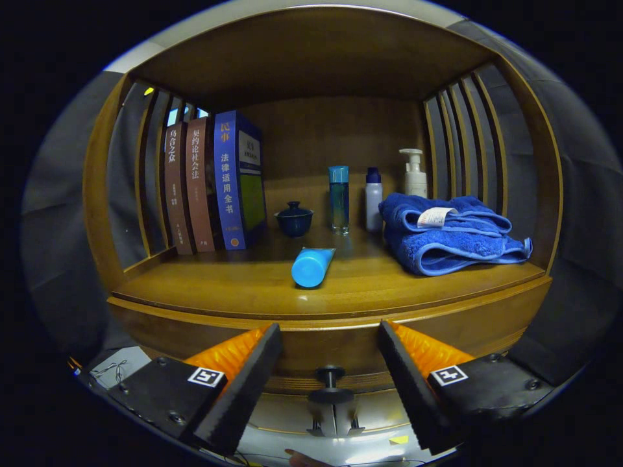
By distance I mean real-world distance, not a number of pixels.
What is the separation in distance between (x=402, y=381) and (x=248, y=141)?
44.3 centimetres

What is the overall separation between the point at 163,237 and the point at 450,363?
40.6 centimetres

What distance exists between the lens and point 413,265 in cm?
19.1

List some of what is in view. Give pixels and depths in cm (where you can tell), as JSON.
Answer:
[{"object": "blue tube", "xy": [313, 266], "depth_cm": 18.7}, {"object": "blue bottle", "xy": [338, 198], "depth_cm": 38.9}, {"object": "folded blue towel", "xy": [449, 233], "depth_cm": 18.6}, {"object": "dark round knob", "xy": [331, 383]}, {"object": "white bottle", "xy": [372, 198], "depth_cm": 38.7}, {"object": "small dark lidded cup", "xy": [294, 218], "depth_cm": 37.4}]

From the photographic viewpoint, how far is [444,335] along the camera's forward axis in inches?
5.20

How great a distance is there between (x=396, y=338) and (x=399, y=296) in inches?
2.53

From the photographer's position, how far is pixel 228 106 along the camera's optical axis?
0.412m

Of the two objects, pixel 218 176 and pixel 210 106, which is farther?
pixel 210 106

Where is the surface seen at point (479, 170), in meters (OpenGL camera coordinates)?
(0.274, 0.126, -0.254)

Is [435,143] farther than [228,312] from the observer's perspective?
Yes

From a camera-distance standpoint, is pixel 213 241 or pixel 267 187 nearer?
pixel 213 241

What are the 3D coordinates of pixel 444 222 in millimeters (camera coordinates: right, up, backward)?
(145, 16, -200)

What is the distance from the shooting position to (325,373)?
14.0 centimetres

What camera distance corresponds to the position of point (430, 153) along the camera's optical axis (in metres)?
0.421

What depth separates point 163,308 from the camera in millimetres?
158

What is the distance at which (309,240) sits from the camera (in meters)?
0.363

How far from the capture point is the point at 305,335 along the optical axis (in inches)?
5.36

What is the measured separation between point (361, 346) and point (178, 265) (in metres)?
0.277
